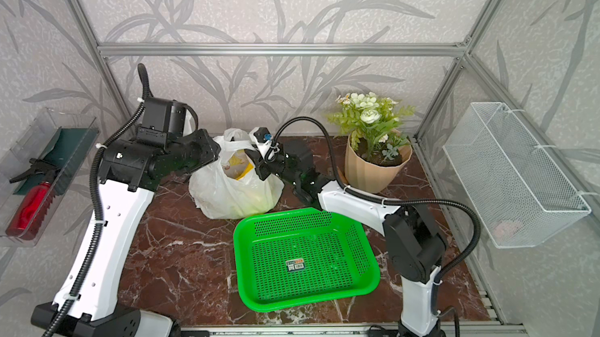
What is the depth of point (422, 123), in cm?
120.8
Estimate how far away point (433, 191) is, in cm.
107.2
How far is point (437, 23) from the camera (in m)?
0.916
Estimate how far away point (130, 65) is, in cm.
101.3
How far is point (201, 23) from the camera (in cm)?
91.6
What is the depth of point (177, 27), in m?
0.925
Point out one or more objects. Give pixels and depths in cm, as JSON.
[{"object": "artificial white flower plant", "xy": [370, 120], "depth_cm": 85.7}]
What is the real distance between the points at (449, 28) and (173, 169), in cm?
94.6
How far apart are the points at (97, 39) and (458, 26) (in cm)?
113.4
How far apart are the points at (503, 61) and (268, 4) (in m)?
0.694
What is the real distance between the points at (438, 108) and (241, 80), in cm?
75.3
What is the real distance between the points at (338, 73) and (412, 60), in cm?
25.0
